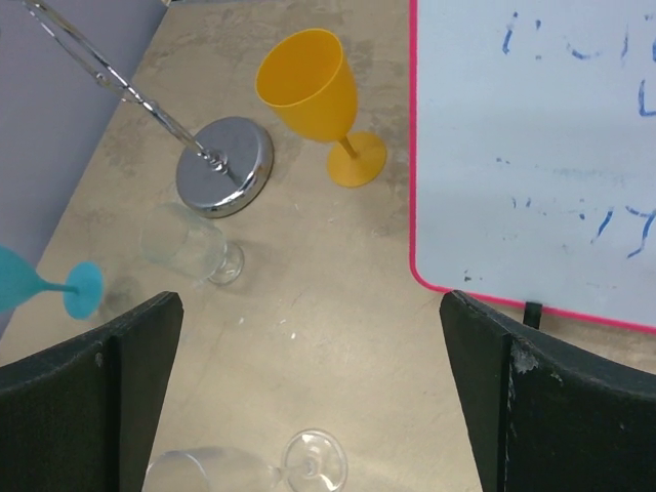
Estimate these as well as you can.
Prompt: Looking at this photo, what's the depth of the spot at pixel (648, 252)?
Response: Estimated at 321mm.

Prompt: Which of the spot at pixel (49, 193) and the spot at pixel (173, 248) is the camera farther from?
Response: My answer is the spot at pixel (49, 193).

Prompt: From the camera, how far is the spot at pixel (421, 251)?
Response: I'd estimate 406mm.

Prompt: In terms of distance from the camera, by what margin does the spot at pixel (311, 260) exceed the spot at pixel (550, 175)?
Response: Just about 189mm.

